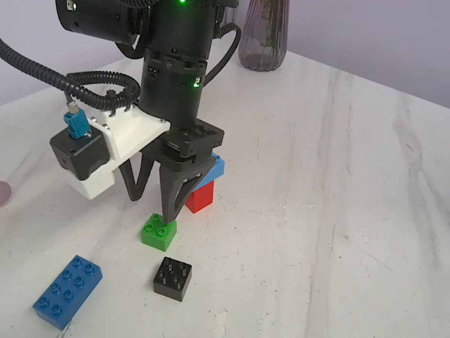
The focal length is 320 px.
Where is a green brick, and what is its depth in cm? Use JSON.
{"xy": [159, 232], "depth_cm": 37.8}
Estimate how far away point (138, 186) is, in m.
0.360
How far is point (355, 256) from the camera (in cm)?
38.2
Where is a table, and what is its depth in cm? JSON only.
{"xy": [286, 262], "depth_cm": 37.4}
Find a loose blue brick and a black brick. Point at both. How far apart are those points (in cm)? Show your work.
Loose blue brick: pixel (68, 292), depth ≈ 32.3 cm
Black brick: pixel (173, 278), depth ≈ 33.8 cm
Difference across the image ≈ 10.4 cm
Depth difference = 33.8 − 32.3 = 1.5 cm
Distance = √(difference across the image² + depth difference²) = √(10.4² + 1.5²) = 10.5 cm
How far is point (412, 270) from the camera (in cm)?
36.9
